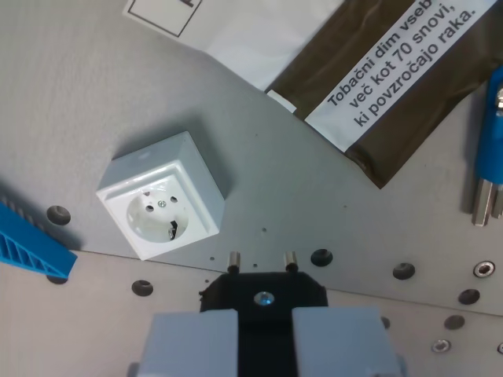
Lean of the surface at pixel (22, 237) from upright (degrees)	6
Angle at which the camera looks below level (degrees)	62
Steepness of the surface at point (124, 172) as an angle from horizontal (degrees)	88
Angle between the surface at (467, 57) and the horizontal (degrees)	15
